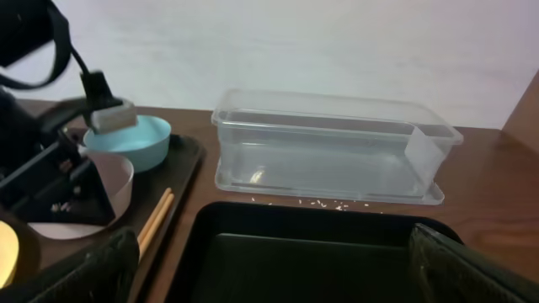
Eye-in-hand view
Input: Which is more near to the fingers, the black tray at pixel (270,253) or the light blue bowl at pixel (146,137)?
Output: It's the black tray that's closer.
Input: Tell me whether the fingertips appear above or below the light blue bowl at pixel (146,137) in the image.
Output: The fingertips appear below the light blue bowl at pixel (146,137) in the image.
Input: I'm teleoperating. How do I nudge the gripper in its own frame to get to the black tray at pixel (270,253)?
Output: The TCP reaches the black tray at pixel (270,253) after a tool-frame translation of 0.1 inches to the right, 6.0 inches down and 5.8 inches forward.
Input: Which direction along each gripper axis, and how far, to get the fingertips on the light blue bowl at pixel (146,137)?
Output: It's 7.9 inches to the left, 3.8 inches down and 13.7 inches forward in the gripper's frame.
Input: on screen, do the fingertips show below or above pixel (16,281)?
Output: The fingertips appear above pixel (16,281) in the image.
